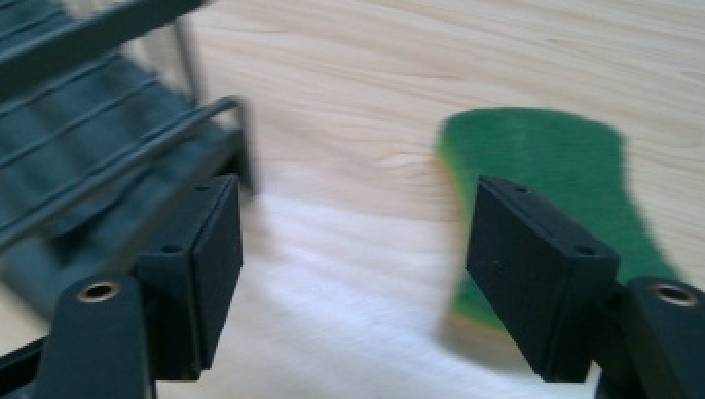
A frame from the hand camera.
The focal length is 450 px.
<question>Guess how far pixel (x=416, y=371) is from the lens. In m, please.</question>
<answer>0.159</answer>
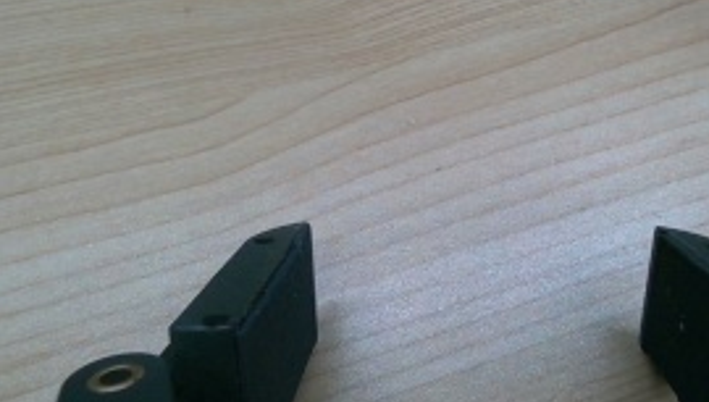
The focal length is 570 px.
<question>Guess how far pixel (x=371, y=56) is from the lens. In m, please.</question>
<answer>0.148</answer>
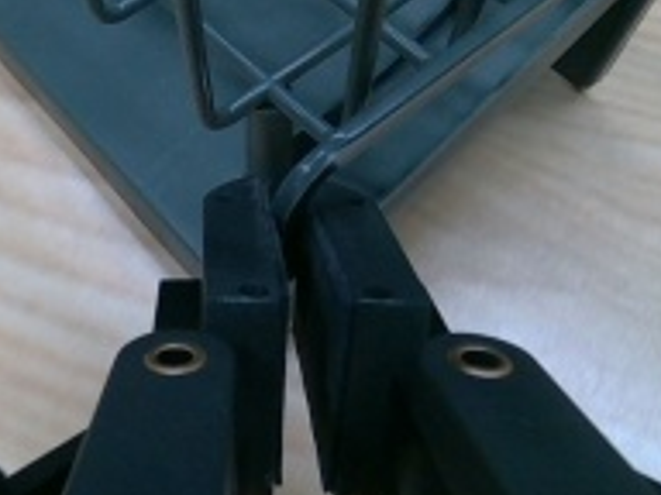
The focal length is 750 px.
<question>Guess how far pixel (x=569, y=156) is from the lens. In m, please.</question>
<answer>0.163</answer>
